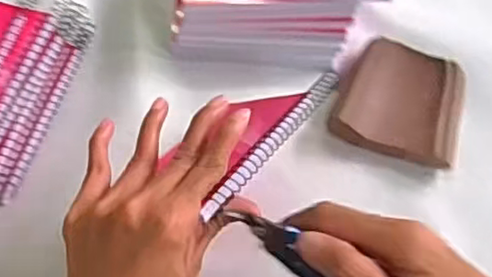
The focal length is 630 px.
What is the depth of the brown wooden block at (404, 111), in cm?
46.6
